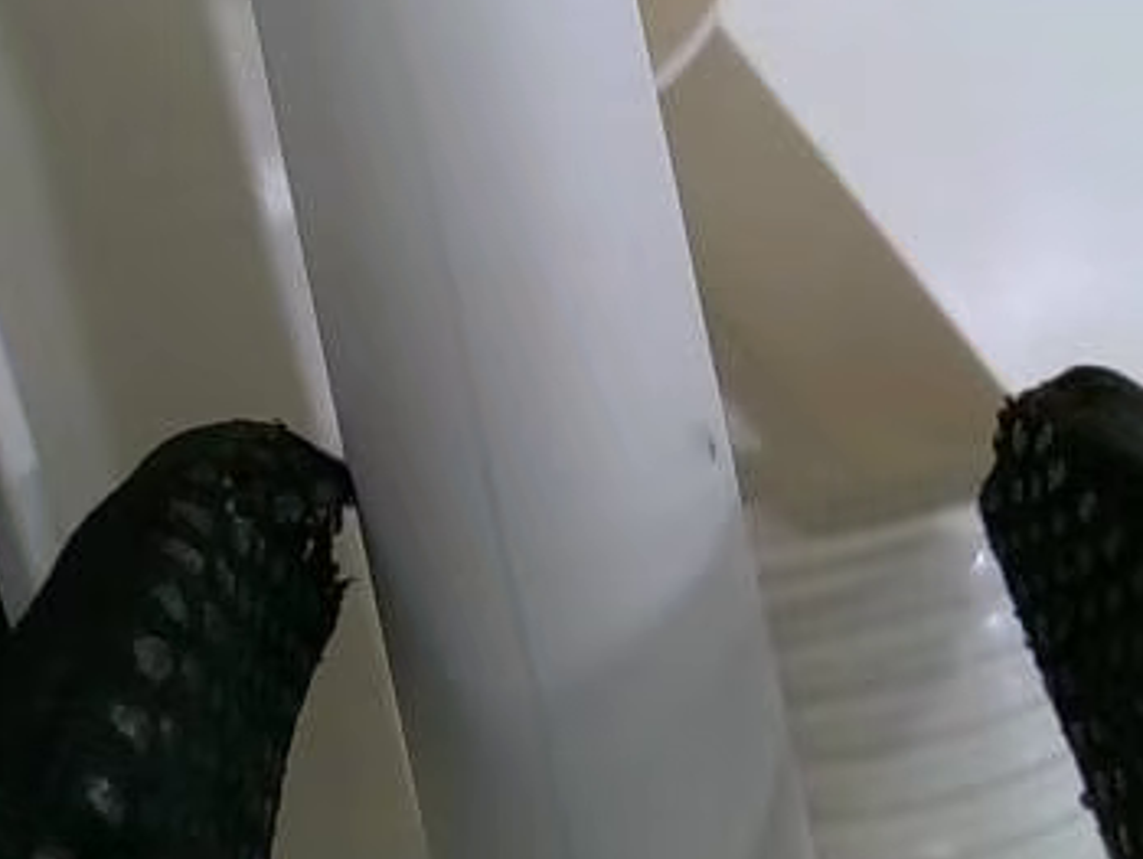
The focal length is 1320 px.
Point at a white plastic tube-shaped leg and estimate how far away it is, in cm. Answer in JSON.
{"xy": [520, 367], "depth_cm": 8.0}
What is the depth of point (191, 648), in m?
0.074
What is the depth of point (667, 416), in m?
0.087
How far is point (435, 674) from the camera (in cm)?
8.1
